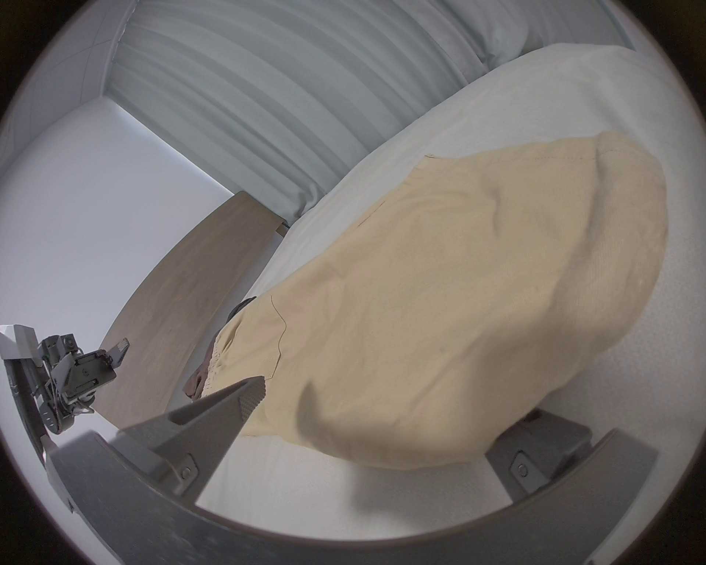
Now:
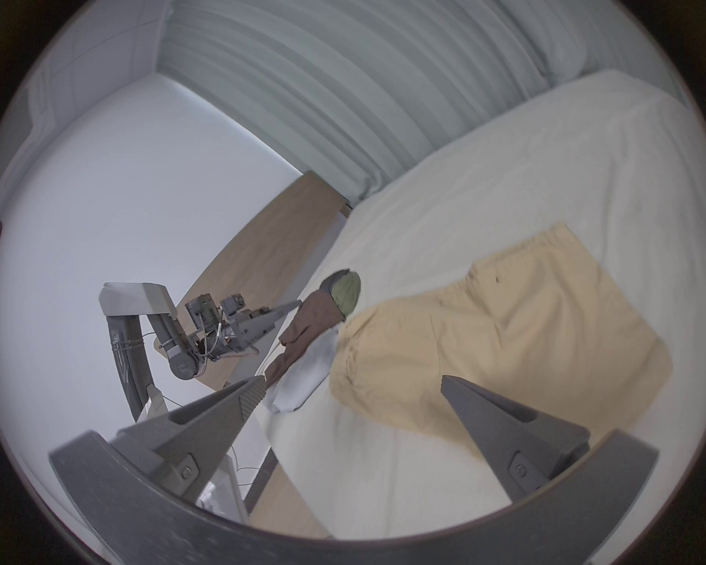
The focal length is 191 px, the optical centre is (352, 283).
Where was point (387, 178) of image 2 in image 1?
[322, 191]
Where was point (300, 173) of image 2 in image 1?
[232, 194]
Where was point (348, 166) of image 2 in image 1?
[280, 182]
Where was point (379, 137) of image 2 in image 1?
[309, 147]
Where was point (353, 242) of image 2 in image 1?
[276, 264]
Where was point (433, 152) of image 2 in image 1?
[368, 157]
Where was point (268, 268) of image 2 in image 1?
[190, 302]
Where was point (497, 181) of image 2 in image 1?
[424, 150]
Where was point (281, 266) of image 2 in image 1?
[205, 299]
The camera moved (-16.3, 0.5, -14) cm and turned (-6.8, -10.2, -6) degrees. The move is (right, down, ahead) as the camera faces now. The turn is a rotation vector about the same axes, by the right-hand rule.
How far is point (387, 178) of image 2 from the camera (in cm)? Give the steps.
Same point in image 1: (322, 191)
Lens distortion: too large to triangulate
Depth ≈ 119.2 cm
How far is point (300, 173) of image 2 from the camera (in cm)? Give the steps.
Same point in image 1: (232, 194)
Lens distortion: too large to triangulate
Depth ≈ 132.7 cm
